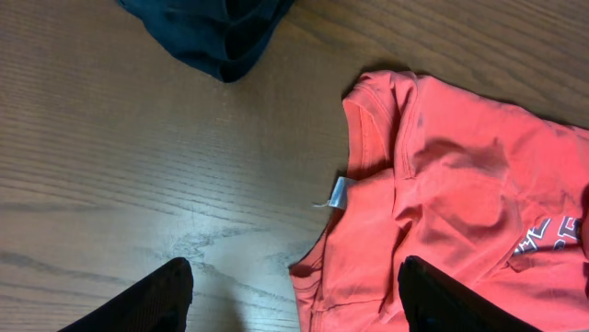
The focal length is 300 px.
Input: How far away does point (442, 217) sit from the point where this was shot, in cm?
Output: 30.8 cm.
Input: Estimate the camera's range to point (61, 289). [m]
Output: 0.267 m.
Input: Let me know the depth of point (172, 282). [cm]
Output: 8.4 cm.
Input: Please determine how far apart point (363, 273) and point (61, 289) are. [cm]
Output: 28.6 cm.
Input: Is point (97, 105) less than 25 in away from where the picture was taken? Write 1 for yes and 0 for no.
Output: 1
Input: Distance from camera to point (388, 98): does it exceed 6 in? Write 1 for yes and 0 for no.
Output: 1
